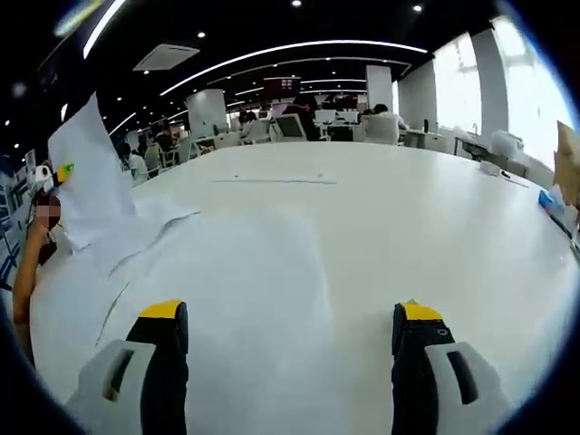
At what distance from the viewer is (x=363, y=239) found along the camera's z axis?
0.190 m

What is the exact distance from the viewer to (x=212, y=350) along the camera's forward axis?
0.321ft

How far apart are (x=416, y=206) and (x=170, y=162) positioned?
444.3cm

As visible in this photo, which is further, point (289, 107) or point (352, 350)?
point (289, 107)

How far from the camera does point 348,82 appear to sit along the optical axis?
4816mm

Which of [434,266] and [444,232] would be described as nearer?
[434,266]

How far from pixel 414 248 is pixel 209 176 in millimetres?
500

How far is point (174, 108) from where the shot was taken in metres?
4.476

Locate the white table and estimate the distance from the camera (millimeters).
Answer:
(381,208), 245 millimeters

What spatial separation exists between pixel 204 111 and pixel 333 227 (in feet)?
20.918

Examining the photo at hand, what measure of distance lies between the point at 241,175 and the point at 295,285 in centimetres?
36.5

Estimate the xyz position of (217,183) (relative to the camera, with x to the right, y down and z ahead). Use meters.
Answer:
(-0.169, -0.086, 0.418)

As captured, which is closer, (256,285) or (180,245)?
(256,285)

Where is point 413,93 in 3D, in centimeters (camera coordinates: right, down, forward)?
(351.5, -360.1, 366.6)

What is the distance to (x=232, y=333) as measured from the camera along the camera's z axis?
4.34 inches

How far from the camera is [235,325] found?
116 mm

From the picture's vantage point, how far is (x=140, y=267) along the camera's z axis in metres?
0.172

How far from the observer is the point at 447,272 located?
0.424 ft
